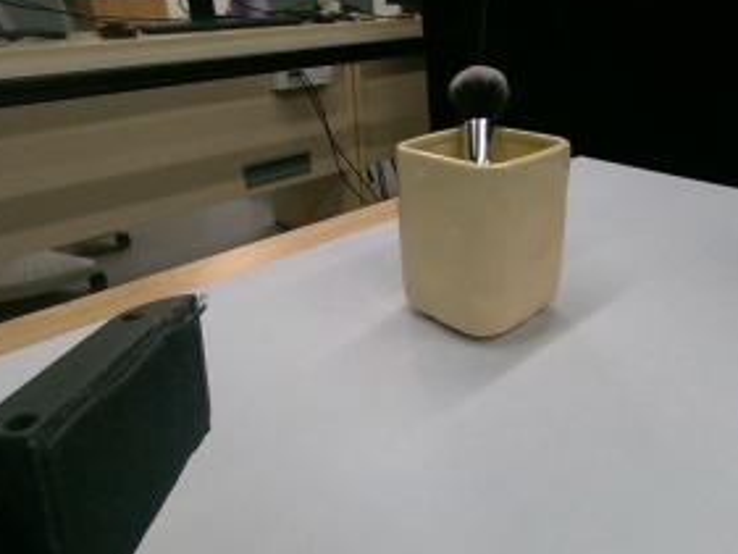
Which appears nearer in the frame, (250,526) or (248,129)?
(250,526)

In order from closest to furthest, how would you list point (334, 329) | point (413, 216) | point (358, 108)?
point (413, 216), point (334, 329), point (358, 108)

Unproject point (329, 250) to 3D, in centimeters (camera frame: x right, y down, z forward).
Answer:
(-3.2, -2.2, 48.1)

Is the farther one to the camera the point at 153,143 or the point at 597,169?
the point at 153,143

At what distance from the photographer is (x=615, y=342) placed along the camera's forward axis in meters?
0.331

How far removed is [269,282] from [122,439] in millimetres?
370

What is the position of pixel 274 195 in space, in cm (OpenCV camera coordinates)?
(-36.0, -31.4, 223.2)

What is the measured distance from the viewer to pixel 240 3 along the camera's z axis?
6.154ft

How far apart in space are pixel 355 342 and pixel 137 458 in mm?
281

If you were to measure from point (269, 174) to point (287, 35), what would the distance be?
0.376 m

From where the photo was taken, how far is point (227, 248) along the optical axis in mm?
2115

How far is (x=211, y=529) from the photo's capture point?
0.236 m

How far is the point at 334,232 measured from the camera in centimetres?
57.7

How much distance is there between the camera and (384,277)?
16.96 inches

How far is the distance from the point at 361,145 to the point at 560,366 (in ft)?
5.058

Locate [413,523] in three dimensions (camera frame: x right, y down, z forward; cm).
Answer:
(1.8, 10.0, 22.9)

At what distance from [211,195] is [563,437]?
4.630 feet

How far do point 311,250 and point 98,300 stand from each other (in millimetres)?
173

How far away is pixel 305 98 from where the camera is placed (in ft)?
5.241

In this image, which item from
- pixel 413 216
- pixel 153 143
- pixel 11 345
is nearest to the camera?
pixel 413 216

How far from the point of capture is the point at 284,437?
28.2 cm

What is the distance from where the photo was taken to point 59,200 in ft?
4.360

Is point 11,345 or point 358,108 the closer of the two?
point 11,345
